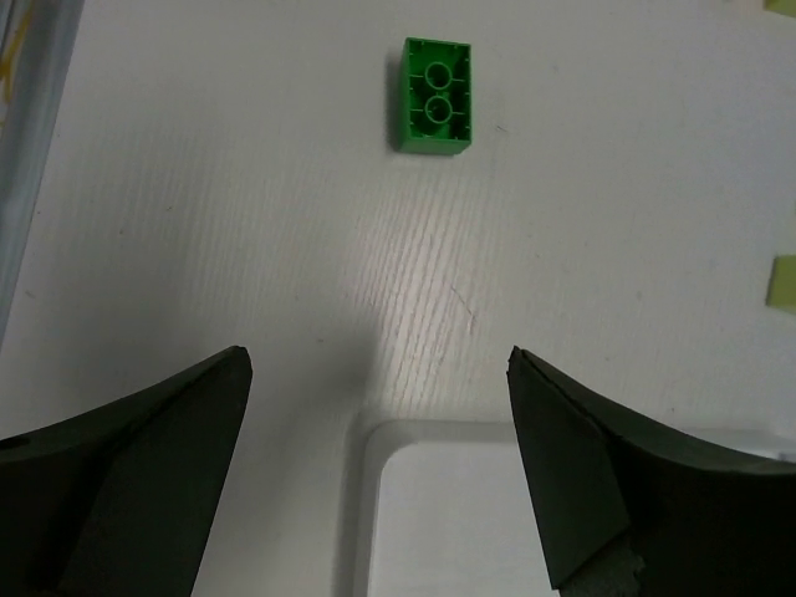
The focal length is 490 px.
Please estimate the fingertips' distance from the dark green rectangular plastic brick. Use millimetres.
approx 157mm
